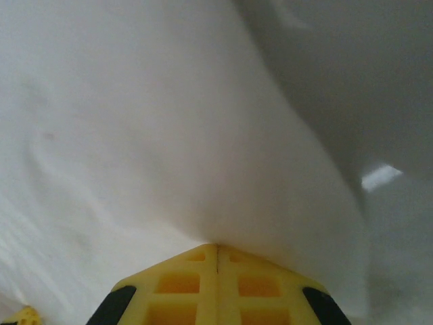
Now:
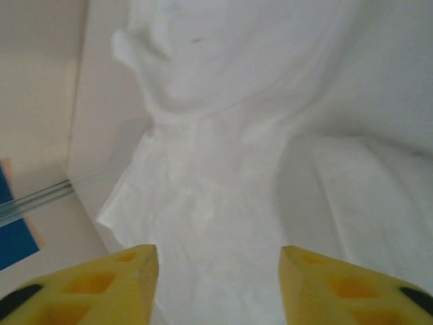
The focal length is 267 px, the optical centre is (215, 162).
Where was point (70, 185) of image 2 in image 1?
out of view
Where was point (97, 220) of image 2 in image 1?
out of view
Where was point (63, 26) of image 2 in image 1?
out of view
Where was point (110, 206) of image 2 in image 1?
out of view
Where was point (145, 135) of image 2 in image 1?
out of view
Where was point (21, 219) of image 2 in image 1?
out of view
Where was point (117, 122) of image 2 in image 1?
out of view
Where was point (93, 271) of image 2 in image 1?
on the gripper
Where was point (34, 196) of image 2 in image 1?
out of view
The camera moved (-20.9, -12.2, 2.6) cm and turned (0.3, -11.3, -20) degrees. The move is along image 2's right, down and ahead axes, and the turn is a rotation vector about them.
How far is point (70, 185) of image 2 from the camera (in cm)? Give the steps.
In image 1: out of view, so can't triangulate
Estimated depth ~ 75.5 cm
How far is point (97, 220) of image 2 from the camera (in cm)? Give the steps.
In image 1: out of view, so can't triangulate
Estimated depth ~ 65.6 cm
